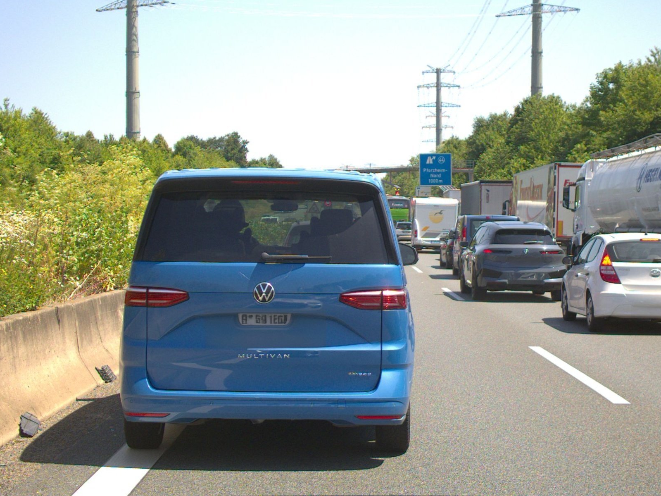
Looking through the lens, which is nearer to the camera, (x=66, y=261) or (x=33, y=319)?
(x=33, y=319)

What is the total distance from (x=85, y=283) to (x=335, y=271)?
4.20 meters

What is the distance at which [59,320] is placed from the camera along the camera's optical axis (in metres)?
11.7

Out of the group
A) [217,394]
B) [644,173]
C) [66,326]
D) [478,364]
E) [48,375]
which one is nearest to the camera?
[217,394]

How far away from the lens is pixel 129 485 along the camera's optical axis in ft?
27.2

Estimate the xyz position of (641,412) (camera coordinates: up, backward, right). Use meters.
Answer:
(-1.36, -11.74, 2.59)

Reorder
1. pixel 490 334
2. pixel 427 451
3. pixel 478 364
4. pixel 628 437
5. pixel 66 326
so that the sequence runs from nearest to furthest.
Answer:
pixel 427 451, pixel 628 437, pixel 66 326, pixel 478 364, pixel 490 334

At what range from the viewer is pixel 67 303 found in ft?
42.9

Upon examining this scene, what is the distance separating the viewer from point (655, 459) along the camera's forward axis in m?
9.51

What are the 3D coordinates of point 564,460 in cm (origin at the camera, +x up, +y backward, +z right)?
(-140, -935, 155)

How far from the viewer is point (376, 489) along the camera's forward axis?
8158 mm

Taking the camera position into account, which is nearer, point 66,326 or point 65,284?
point 66,326

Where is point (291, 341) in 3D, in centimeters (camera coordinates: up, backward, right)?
(-57, -862, -24)

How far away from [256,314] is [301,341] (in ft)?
1.06

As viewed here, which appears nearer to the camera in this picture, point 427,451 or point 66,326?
point 427,451

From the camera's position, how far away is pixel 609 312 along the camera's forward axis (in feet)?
67.1

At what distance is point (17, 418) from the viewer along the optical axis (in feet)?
32.4

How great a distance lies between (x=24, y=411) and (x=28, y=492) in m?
2.14

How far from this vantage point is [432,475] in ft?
28.6

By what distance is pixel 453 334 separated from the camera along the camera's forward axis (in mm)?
20312

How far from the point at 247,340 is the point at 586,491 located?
2195mm

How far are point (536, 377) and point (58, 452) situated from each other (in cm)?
643

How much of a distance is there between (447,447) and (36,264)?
4216 millimetres
